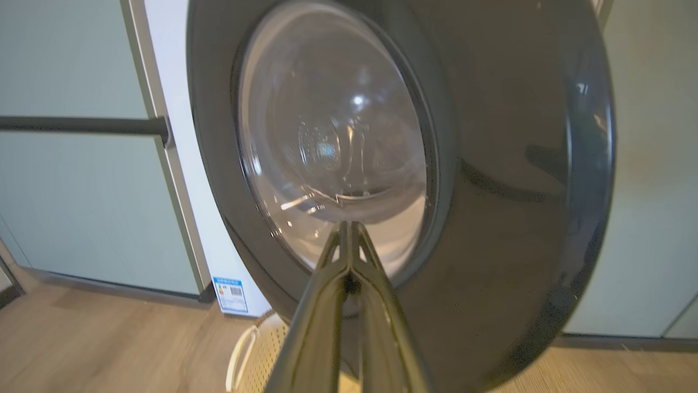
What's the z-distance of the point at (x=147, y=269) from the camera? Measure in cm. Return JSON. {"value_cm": 61.1}
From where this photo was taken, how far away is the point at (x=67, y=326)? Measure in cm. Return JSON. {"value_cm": 64.7}
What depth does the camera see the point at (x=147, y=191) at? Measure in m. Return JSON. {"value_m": 0.503}
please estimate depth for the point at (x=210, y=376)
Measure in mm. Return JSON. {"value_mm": 552}
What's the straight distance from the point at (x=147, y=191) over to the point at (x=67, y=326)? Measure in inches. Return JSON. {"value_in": 19.9}
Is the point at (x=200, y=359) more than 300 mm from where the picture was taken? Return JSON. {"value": true}
